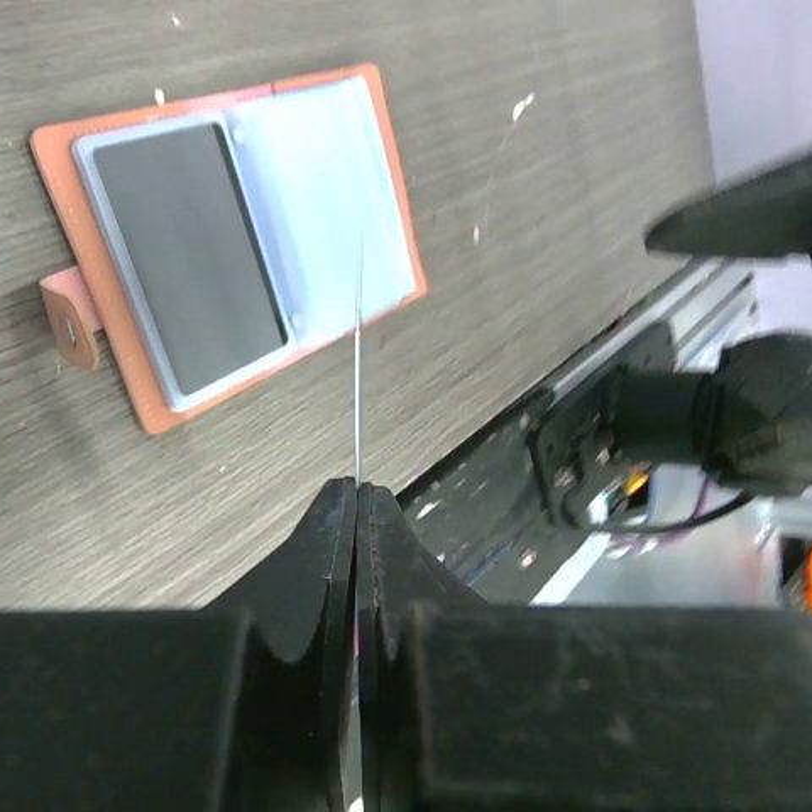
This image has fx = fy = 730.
I need the width of the salmon card holder at (229,195). [centimetres] A rough figure will do.
=> 11
please estimate depth for the salmon card holder at (229,195)
[centimetres] A rough figure will do.
=> 27
